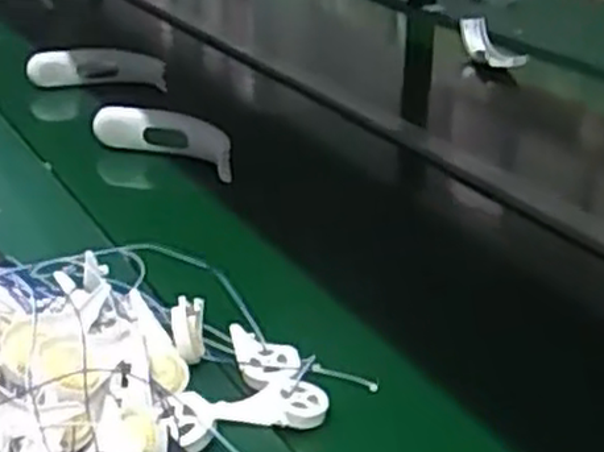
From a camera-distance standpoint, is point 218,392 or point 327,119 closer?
point 218,392

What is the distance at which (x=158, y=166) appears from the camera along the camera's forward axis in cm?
106.9

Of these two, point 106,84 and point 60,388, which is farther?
point 106,84

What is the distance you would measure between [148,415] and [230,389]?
0.335 feet

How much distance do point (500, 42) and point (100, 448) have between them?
1169 mm

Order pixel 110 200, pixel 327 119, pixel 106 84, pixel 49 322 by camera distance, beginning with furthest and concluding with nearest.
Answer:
pixel 327 119 > pixel 106 84 > pixel 110 200 > pixel 49 322

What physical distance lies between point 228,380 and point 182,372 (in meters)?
0.035

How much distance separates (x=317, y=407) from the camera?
64.2 cm

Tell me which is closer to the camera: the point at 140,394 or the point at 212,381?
the point at 140,394

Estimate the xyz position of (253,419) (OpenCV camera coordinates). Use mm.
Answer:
(-33, 133, 625)

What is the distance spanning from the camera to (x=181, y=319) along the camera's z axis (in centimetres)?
67.7

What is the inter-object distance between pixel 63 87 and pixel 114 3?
63.6 centimetres

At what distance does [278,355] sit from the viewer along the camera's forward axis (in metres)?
0.690

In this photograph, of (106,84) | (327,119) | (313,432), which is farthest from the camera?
(327,119)

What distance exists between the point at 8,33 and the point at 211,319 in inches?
43.47

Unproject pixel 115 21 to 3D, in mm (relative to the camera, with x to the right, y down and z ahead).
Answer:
(-392, -429, 1846)

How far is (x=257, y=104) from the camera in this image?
5.316 feet

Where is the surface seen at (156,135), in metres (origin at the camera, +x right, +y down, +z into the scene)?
(-0.174, -0.109, 1.057)

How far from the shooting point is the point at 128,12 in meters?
1.826

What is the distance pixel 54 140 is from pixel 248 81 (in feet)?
1.389

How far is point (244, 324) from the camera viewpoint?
74.7cm

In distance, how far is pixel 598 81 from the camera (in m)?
1.387

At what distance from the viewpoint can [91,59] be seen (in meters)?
1.292
